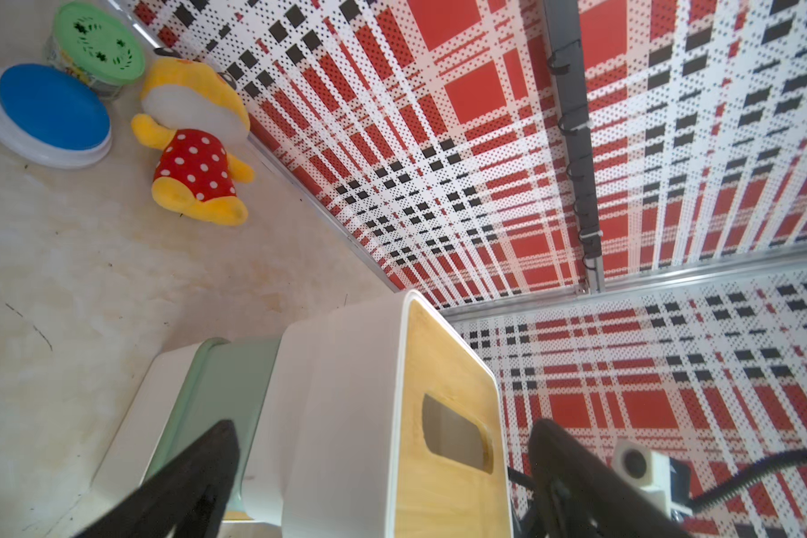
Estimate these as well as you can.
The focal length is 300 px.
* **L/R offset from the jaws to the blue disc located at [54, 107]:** left by 30.4 cm
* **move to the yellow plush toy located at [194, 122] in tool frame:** left by 22.4 cm; up by 6.9 cm; forward by 33.1 cm
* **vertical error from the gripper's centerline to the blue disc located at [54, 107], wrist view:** up by 8.5 cm
